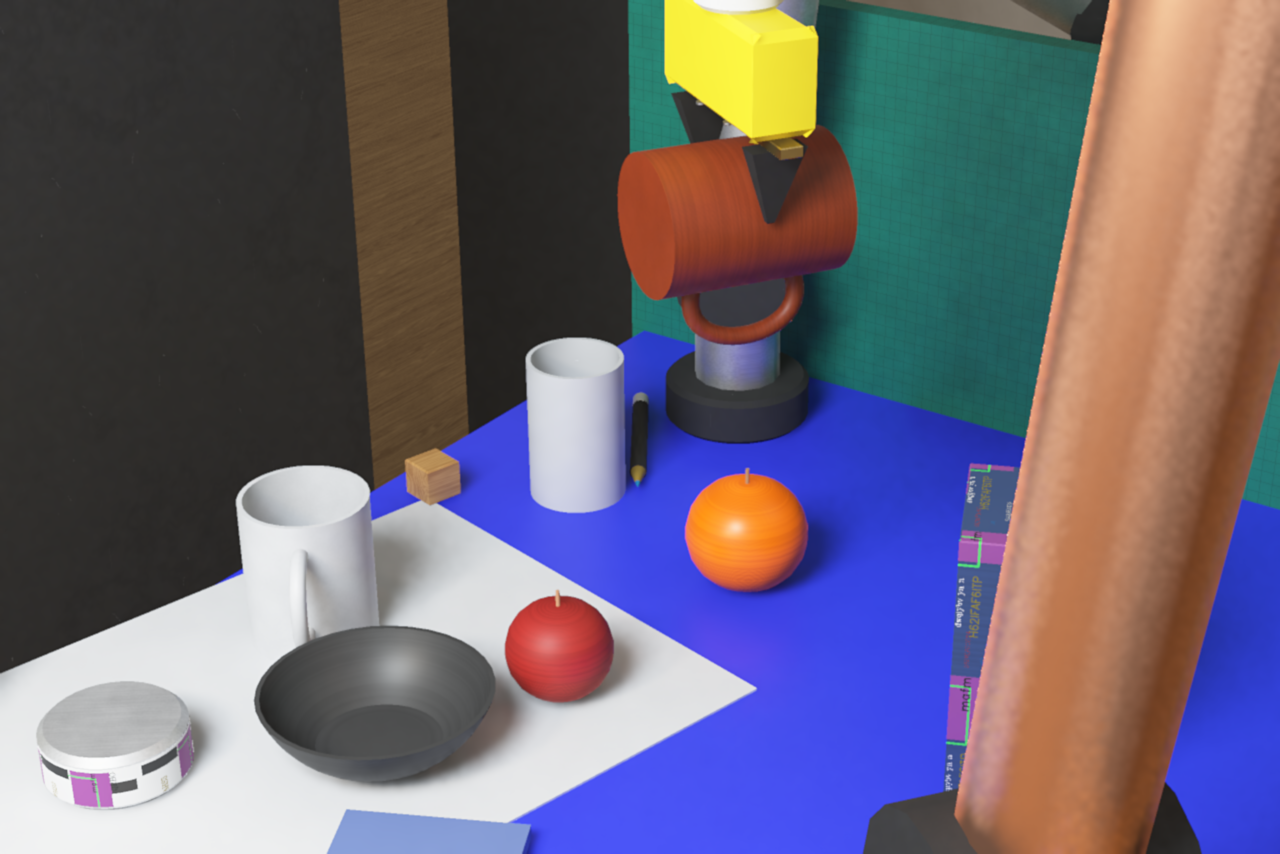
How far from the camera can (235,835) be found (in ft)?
3.925

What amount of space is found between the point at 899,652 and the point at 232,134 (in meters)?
0.780

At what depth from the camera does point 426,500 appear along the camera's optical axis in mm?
1527

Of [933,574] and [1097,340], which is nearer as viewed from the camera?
[1097,340]

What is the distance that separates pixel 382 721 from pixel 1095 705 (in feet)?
1.901

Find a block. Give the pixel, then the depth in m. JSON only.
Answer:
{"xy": [432, 476], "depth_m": 1.519}

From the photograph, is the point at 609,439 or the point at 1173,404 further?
the point at 609,439

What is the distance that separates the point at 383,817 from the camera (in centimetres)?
119.5

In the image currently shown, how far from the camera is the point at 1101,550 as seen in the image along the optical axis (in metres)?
0.767

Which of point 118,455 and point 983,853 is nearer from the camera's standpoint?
point 983,853

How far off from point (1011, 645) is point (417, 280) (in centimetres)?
332.7

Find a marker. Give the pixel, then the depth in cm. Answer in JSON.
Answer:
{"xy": [639, 437], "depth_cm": 159.5}

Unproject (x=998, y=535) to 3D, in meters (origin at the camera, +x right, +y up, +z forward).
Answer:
(0.190, -0.057, 1.155)

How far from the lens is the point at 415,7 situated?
5.709 metres

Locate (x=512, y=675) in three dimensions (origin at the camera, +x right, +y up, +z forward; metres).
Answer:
(-0.076, -0.148, 1.298)

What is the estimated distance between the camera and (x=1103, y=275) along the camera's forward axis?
0.714 m

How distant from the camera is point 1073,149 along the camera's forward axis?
1502 millimetres

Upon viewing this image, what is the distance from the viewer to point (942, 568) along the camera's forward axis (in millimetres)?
1448

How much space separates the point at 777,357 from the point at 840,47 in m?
0.231
